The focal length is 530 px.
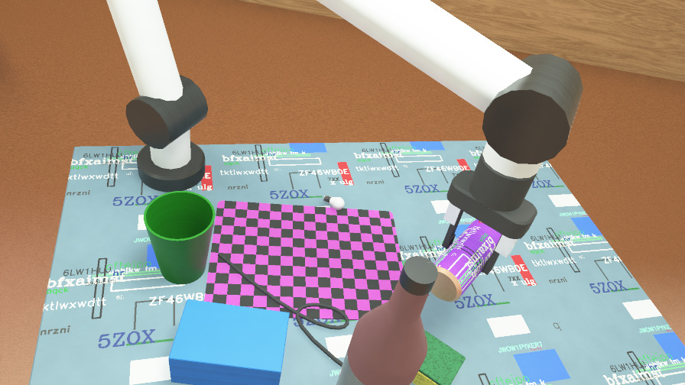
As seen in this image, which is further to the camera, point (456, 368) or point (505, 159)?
point (456, 368)

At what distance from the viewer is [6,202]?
5.945 ft

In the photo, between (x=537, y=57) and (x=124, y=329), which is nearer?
(x=537, y=57)

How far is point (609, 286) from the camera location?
2.923 feet

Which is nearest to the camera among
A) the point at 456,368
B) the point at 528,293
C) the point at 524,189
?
the point at 524,189

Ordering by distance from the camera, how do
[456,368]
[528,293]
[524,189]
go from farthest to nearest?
[528,293], [456,368], [524,189]

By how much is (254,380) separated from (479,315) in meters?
0.356

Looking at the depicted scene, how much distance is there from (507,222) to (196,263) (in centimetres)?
41.5

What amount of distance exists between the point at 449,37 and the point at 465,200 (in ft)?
0.658

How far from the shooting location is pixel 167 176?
0.857 metres

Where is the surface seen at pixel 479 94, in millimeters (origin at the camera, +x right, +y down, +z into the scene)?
(140, -100, 540)

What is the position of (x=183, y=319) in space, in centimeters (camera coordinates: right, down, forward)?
(-19.5, 15.7, 65.1)

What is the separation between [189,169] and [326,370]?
1.317 feet

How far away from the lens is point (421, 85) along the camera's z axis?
9.265 ft

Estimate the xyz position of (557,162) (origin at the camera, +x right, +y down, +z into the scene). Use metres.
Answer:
(1.026, -0.144, 2.523)

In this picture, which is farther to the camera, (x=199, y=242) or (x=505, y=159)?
(x=199, y=242)

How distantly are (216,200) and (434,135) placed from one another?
1.776 meters

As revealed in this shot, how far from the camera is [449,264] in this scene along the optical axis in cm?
66.5

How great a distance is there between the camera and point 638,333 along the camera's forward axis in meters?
0.829

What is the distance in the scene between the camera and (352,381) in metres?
0.545

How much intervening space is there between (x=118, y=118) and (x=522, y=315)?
6.327ft

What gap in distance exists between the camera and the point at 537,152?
0.532 meters

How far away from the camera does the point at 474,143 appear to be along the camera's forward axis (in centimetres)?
112.8
